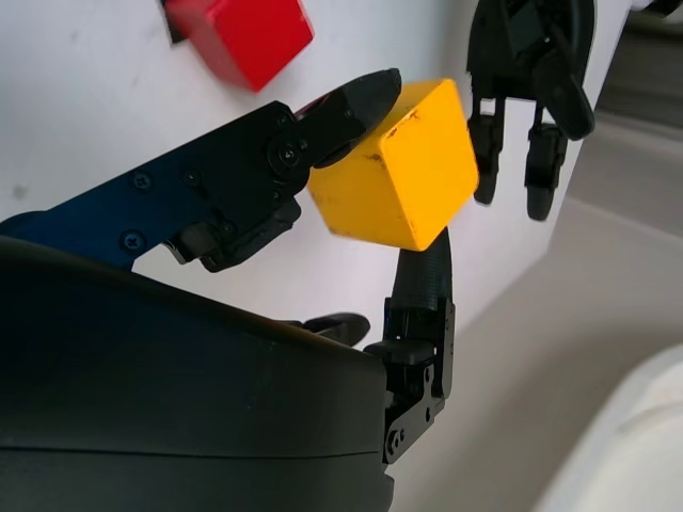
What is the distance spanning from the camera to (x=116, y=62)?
213 millimetres

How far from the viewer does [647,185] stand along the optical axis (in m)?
1.239

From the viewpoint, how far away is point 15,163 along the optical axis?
20.5cm

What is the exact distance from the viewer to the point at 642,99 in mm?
1219

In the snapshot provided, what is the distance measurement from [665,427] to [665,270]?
0.421 metres

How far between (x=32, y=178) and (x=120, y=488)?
0.221m

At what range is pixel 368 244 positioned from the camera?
435 millimetres

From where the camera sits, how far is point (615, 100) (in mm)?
1268

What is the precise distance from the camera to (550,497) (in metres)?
0.586

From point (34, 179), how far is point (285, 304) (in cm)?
22.3

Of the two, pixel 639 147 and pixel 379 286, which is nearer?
pixel 379 286

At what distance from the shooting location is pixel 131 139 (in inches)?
9.27

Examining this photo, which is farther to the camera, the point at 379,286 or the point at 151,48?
the point at 379,286

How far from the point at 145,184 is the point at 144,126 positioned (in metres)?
0.193

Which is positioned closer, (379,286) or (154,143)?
(154,143)

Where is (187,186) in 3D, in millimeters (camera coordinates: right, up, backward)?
(-30, 13, -78)

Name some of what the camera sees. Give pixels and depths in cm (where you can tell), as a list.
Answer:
- yellow block (395, 170)
- red block (241, 38): 20.4 cm

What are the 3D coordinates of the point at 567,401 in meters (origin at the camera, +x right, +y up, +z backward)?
(0.441, -0.294, -0.846)
